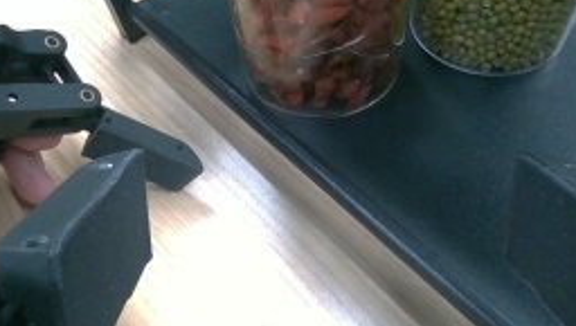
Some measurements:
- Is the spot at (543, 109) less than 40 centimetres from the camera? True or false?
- true
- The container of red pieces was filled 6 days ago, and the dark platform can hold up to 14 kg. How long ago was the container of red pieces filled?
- The container of red pieces was filled 6 days ago.
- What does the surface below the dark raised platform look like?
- It is a light wood-grain surface with a bright glare on it.
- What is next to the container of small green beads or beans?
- A clear container of dried red pieces is next to it, on its left.
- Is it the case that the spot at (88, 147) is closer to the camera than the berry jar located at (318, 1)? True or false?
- false
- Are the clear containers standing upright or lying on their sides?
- Standing upright
